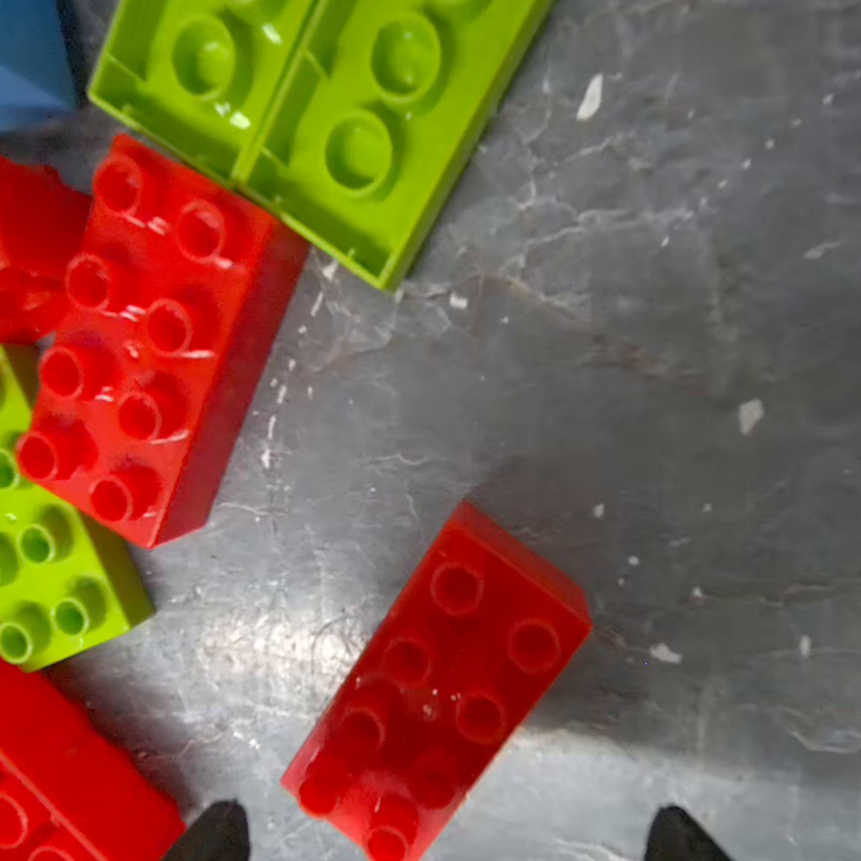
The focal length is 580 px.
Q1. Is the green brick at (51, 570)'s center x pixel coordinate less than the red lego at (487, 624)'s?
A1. yes

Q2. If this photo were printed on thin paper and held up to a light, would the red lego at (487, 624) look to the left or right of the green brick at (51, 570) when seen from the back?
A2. left

